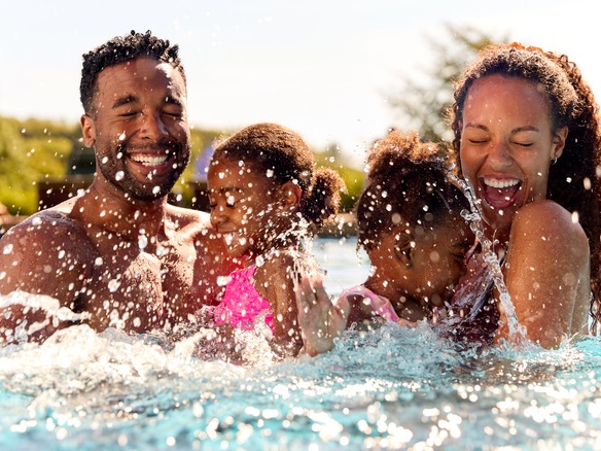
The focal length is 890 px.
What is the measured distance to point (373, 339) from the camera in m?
3.53

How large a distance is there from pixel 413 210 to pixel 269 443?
1.54 metres

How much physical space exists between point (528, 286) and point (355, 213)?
37.0 inches

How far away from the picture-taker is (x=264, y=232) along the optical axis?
13.1ft

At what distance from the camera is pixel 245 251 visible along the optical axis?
13.4 feet

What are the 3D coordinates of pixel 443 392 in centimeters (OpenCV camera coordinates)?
(46, 54, 288)

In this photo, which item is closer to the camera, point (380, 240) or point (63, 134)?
point (380, 240)

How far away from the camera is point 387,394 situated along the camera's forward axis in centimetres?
284

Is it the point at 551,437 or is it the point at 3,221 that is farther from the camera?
the point at 3,221

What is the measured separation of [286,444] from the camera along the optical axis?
2427mm

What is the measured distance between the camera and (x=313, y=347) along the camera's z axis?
126 inches

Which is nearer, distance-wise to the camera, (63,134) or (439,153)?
(439,153)

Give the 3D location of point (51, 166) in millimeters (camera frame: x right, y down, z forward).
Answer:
(-6565, -1563, 23664)

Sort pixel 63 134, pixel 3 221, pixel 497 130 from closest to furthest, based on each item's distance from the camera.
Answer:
pixel 497 130 < pixel 3 221 < pixel 63 134

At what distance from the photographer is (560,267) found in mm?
3298

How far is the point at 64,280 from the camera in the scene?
3.59 meters

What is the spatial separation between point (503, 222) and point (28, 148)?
856 inches

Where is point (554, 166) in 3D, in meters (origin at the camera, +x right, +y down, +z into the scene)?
(1.15, -0.27, 4.02)

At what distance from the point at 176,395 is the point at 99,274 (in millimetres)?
1084

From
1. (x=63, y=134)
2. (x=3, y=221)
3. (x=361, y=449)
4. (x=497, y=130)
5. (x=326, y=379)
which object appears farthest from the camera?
(x=63, y=134)

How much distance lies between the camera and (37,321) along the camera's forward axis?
3.46m

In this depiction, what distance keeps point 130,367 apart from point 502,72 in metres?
1.90

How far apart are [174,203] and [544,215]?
12035 mm
